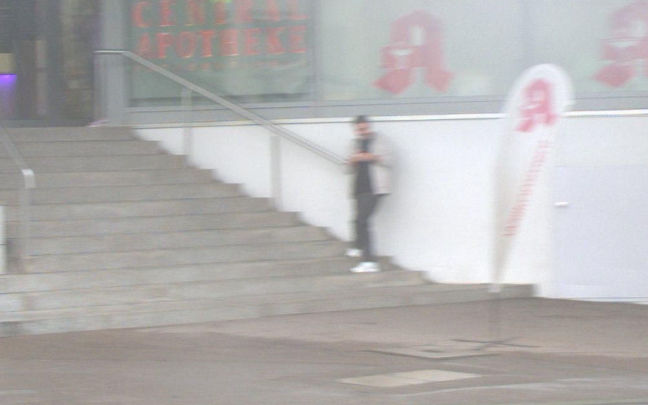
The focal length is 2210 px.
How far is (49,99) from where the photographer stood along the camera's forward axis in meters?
30.8

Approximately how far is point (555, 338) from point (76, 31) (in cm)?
979

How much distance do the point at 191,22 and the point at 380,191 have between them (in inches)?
130

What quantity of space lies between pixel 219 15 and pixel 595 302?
5557mm

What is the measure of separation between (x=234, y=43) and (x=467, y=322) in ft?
16.9

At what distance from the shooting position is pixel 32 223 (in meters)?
23.6

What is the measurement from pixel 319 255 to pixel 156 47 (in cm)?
347

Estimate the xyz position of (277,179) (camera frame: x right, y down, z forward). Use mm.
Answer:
(-533, -263, 25594)

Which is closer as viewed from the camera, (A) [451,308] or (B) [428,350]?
(B) [428,350]

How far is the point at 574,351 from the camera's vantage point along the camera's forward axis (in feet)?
68.0

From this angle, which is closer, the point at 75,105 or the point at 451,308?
the point at 451,308

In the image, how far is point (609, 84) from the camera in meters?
24.4

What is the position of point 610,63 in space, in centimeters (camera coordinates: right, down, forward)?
(315, -152, 2445)

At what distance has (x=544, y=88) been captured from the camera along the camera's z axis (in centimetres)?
2065

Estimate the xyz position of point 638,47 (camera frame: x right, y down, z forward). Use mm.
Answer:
(3451, -1682, 24384)

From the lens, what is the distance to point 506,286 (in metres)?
24.8

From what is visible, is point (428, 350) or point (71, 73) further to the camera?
point (71, 73)

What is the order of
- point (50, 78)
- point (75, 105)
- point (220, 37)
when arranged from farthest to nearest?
point (50, 78)
point (75, 105)
point (220, 37)

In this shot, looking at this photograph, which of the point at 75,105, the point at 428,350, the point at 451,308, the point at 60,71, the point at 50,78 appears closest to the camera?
the point at 428,350

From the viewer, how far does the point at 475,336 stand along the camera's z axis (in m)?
21.7

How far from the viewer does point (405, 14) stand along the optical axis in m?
25.1

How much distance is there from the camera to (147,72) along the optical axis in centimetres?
2625

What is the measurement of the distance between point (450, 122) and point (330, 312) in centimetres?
310
